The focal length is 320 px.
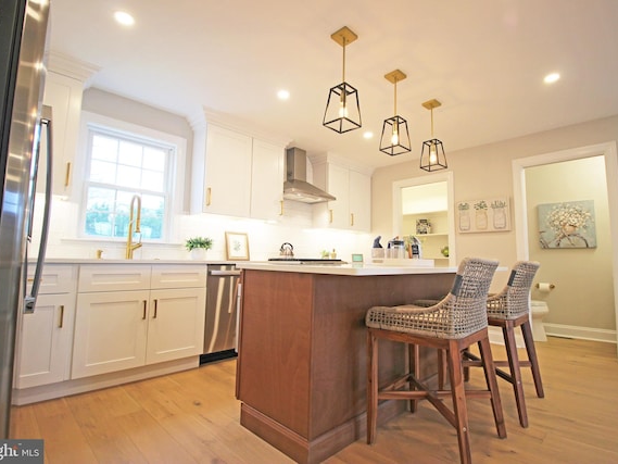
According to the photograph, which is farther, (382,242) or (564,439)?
(382,242)

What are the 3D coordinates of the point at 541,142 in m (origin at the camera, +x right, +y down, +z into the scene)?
(2.76, -1.06, 3.79)

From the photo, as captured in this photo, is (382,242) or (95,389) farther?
(382,242)

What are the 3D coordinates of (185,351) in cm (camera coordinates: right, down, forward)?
(-107, 103, 282)

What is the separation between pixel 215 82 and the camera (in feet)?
9.48

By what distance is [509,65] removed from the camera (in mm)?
2541

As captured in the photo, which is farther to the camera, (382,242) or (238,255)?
(382,242)

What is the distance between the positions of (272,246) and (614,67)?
149 inches

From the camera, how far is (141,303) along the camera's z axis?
103 inches

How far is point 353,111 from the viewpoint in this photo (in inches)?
132

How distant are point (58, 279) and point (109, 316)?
0.43m

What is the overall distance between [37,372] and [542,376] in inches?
149

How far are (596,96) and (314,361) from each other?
357 cm

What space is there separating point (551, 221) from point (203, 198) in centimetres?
471

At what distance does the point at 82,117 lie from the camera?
2953 mm

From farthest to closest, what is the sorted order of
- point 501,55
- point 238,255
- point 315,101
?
point 238,255, point 315,101, point 501,55

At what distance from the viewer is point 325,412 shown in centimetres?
157

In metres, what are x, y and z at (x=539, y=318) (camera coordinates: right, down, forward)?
(2.92, 1.10, 4.04)

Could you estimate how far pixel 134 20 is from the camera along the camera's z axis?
2.17 m

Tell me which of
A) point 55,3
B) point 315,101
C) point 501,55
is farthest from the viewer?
point 315,101

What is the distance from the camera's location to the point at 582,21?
206cm

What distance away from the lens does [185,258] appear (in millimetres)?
3501

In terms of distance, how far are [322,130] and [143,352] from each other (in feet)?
9.80
